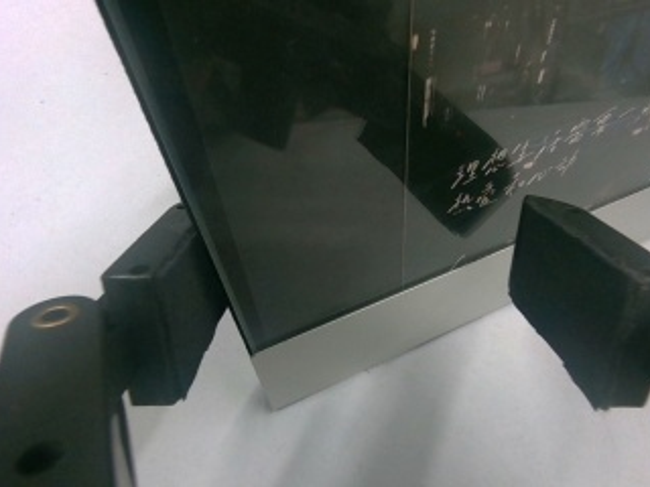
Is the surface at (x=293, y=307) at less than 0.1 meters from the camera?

yes

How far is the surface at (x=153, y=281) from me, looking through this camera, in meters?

about 0.063 meters

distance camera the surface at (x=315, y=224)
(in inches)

about 2.9 inches

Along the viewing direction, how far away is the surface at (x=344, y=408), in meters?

about 0.117 meters

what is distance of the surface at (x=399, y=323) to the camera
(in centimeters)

about 10.2 centimeters

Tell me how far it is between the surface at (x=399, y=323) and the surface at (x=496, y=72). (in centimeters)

about 5.8 centimeters

